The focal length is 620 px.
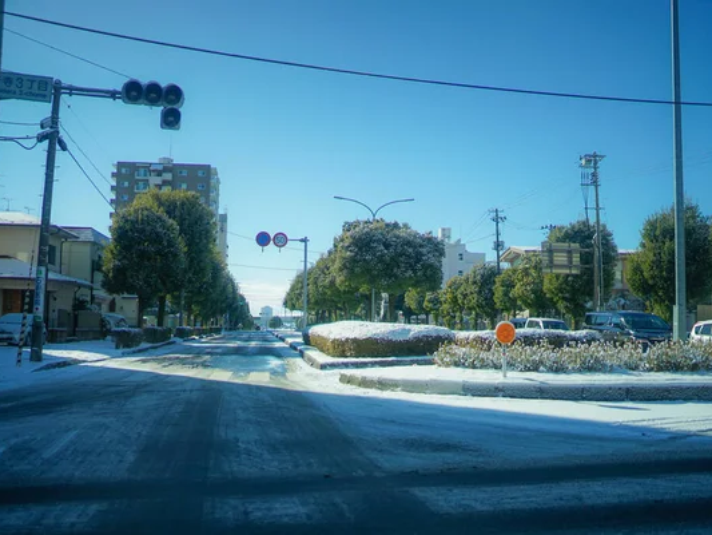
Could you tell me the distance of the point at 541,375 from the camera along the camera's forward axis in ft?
43.8

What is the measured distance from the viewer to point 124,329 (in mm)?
30979

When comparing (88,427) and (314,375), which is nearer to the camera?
(88,427)

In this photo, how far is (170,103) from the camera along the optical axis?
13735mm

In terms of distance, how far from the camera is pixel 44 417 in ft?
30.3

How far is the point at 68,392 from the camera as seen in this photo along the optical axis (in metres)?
12.7

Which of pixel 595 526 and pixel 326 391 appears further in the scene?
pixel 326 391

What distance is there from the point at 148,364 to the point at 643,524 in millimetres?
19061

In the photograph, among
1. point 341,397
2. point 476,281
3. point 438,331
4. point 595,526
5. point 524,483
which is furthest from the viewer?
point 476,281

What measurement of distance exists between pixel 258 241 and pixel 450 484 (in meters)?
26.8

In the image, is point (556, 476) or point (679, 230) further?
point (679, 230)

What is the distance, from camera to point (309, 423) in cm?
910

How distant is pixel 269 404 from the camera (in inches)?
436

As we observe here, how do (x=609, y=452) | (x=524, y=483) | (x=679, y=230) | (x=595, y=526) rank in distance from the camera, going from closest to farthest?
1. (x=595, y=526)
2. (x=524, y=483)
3. (x=609, y=452)
4. (x=679, y=230)

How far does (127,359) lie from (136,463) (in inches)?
766

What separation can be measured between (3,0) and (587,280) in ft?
118

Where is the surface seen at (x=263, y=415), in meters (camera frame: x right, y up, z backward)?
(-1.46, -2.34, -9.81)

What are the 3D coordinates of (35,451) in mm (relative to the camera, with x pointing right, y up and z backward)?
(-3568, -2045, -6910)

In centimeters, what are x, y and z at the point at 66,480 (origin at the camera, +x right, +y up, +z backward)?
(-267, -196, -572)

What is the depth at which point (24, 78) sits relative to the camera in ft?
52.5

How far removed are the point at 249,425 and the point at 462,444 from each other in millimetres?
3056

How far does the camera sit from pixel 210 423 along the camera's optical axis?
888cm

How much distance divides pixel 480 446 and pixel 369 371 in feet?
27.3
